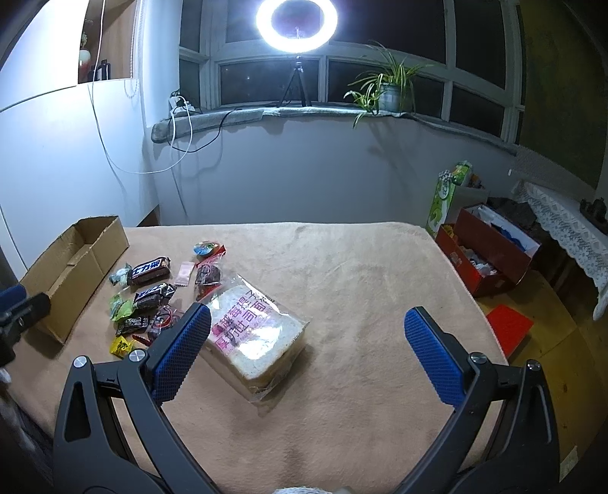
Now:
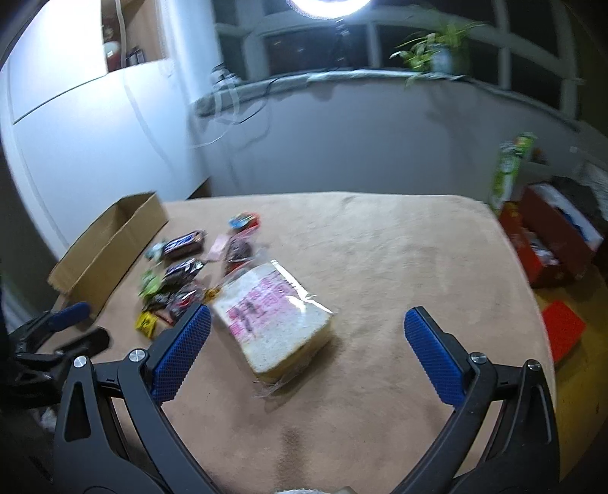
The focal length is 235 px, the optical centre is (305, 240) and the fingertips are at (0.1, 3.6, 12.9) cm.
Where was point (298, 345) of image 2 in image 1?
[282, 352]
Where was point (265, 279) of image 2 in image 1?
[242, 298]
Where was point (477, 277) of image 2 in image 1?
[421, 289]
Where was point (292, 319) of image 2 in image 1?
[272, 331]
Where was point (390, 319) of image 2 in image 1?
[351, 327]
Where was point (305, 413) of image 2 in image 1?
[296, 412]
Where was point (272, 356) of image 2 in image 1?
[261, 363]
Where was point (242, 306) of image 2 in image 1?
[224, 323]
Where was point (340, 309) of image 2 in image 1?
[307, 322]
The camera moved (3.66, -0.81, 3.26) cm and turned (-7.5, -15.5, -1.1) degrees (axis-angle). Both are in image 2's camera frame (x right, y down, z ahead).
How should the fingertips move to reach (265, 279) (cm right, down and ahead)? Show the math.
In image 1: (242, 298)
Lens distortion: small
Without the rotation = (242, 298) rotated by (7.5, 15.5, 1.1) degrees = (307, 264)
Shift in x = 307 - 265 = 42 px
Pixels from centre = 307 - 305 = 2 px
Depth = (focal length · move right - pixels from centre · move ahead) / shift = (235 · 3.66 - 2 · 3.26) / 42 = (860.1 - 6.52) / 42 = 853.58 / 42 = 20.3 cm
Right of the camera = (x - centre x) · depth / focal length = (265 - 305) · 20.3 / 235 = -3.5 cm
Down from the camera = (y - centre y) · depth / focal length = (279 - 240) · 20.3 / 235 = 3.4 cm
From the fingertips = (right, down, depth) - fingertips = (-3.5, 3.4, 20.3) - (0.1, 3.6, 12.9) = (-3.6, -0.2, 7.4) cm
Would the fingertips close on that exact spot? no
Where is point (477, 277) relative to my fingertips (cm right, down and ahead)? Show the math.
In image 1: (421, 289)
Lens distortion: too large to triangulate
Estimated depth ≈ 21.8 cm
Right of the camera ≈ 20.2 cm
Down from the camera ≈ 4.3 cm
From the fingertips = (right, down, depth) - fingertips = (20.2, 4.3, 21.8) - (0.1, 3.6, 12.9) = (20.1, 0.7, 8.9) cm
Would the fingertips close on that exact spot? no
